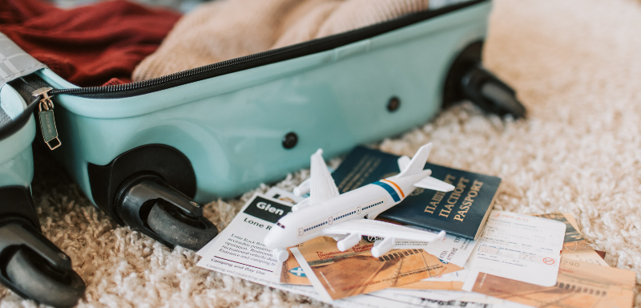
**Question:** how about the toy airplane model, is it farther than 0.6 m from the camera
[1] No
[2] Yes
**Answer:** [1] No

**Question:** Of the white airplane fuselage and point 289,13, which is a longer way from the camera?
[1] point 289,13
[2] the white airplane fuselage
**Answer:** [1] point 289,13

**Question:** How far does the blue passport cover lie from the point of view of this shot?
[1] 0.780 m
[2] 0.447 m
[3] 0.256 m
**Answer:** [2] 0.447 m

**Question:** Is point 228,222 farther from the camera than point 346,226?
[1] No
[2] Yes
**Answer:** [2] Yes

